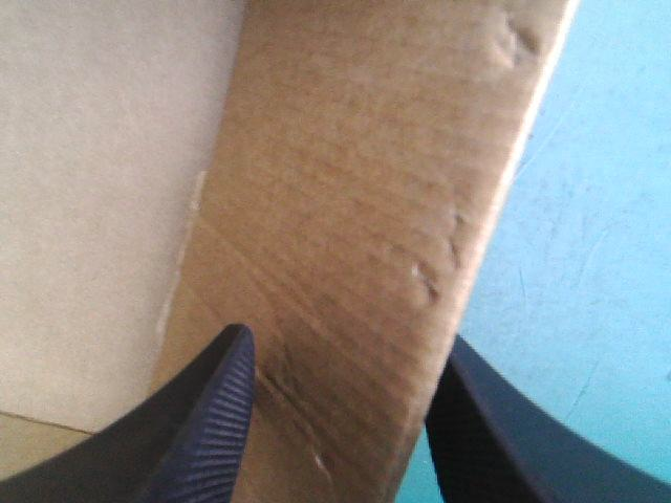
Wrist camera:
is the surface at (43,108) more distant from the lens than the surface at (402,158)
yes
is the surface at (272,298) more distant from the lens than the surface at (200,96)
no
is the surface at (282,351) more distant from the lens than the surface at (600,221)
no
